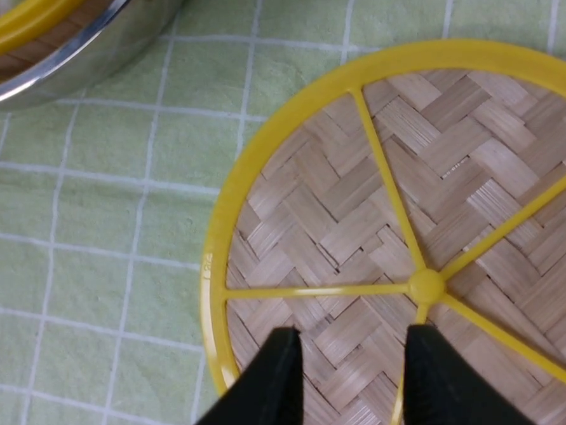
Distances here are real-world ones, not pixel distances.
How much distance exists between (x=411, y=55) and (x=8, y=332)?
28.1 centimetres

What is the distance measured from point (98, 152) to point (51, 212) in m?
0.046

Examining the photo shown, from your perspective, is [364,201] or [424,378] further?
[364,201]

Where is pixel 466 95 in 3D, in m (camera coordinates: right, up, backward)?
(0.085, 0.055, -0.262)

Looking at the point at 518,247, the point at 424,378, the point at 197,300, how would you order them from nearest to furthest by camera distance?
1. the point at 424,378
2. the point at 518,247
3. the point at 197,300

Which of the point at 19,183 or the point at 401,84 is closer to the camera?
the point at 401,84

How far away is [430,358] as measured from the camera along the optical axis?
9.6 cm

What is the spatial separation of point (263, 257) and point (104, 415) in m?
0.131

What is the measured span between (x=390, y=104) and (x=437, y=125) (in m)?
0.026

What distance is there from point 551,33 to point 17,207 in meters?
0.322

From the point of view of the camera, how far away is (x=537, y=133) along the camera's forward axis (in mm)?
248

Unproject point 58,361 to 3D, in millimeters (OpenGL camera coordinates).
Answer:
(-127, -85, -341)

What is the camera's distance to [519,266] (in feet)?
0.772

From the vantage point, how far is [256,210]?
0.951 ft

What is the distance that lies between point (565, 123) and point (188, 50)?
21.2 cm

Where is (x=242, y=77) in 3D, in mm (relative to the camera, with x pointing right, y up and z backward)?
(-23, 76, -330)

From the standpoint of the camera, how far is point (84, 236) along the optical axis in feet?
1.151

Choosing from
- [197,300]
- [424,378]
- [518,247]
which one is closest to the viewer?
[424,378]

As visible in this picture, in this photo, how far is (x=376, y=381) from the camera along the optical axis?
24.8 cm

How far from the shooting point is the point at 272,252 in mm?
280

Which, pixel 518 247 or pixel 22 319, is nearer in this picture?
pixel 518 247

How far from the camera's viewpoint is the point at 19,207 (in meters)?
0.373

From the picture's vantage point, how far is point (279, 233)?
281mm
